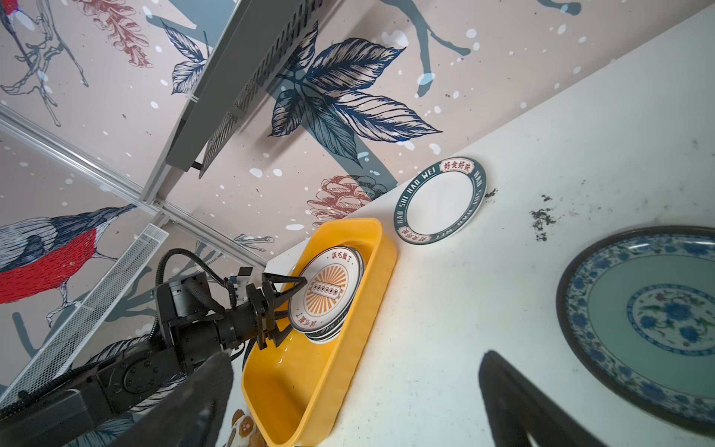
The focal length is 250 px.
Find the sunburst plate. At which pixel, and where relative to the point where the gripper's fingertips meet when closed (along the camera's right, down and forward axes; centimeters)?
(325, 292), offset (-6.1, 8.6, 40.7)

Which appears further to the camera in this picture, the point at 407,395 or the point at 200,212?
the point at 200,212

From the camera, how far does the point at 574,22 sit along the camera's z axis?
36.2cm

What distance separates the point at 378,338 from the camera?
15.81 inches

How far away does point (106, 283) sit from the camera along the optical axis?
0.614m

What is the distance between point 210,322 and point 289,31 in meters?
0.400

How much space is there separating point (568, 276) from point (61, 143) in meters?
1.099

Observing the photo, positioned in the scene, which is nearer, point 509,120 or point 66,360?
point 509,120

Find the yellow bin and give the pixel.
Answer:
[310,386]

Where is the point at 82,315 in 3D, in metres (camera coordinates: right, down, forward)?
(-0.628, 0.205, 0.572)

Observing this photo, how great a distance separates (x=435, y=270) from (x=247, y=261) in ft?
2.466

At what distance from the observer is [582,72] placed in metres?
0.400

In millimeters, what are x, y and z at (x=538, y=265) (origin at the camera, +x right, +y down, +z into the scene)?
(215, 51, 296)

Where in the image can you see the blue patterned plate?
(657,309)

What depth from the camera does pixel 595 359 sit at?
0.218 metres

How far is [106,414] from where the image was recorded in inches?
11.46

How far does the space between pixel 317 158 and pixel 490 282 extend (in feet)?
1.457

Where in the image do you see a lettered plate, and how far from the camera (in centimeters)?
(441, 201), 46.1 centimeters

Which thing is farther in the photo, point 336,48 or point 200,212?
point 200,212

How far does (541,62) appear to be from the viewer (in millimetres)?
402

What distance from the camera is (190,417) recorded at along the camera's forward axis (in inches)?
2.83
